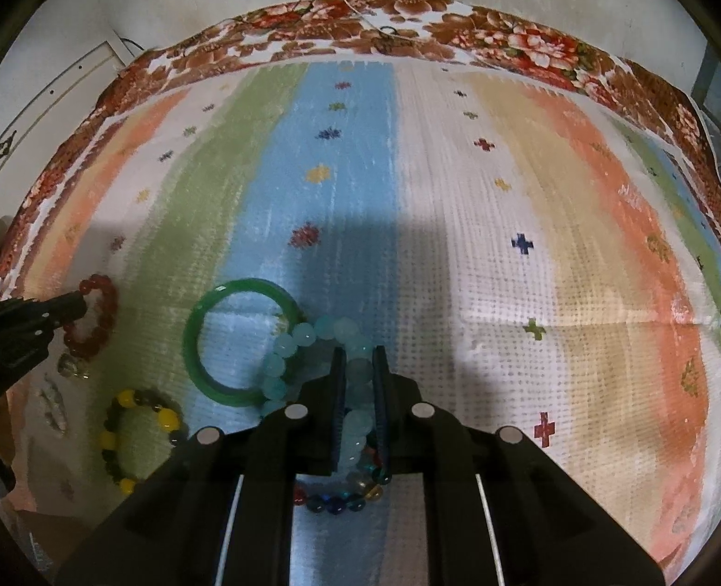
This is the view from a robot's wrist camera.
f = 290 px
Let me know the depth of the spot at pixel (566,340). I need it in cm.
=> About 13.8 centimetres.
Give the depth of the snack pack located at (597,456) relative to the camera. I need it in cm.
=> Not in view.
Give a pixel on any bedspread, and its distance along the optical axis in cm.
=> (500,220), 17.6 centimetres
Looking at this photo, what's the depth of the spot at pixel (287,187)? I need it in cm.
=> About 20.1 centimetres.
